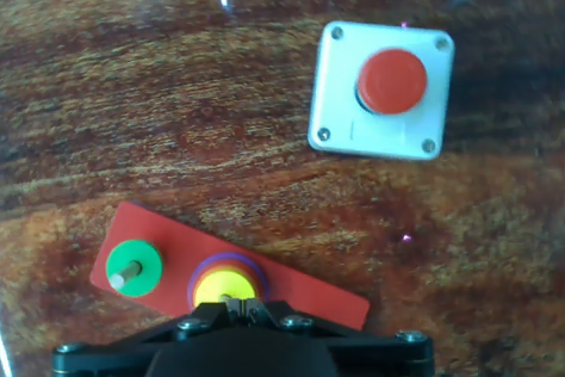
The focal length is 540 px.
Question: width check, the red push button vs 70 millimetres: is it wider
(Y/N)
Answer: N

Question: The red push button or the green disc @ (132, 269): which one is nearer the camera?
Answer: the red push button

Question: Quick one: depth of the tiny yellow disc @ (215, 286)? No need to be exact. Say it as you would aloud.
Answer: three hundred twenty-two millimetres

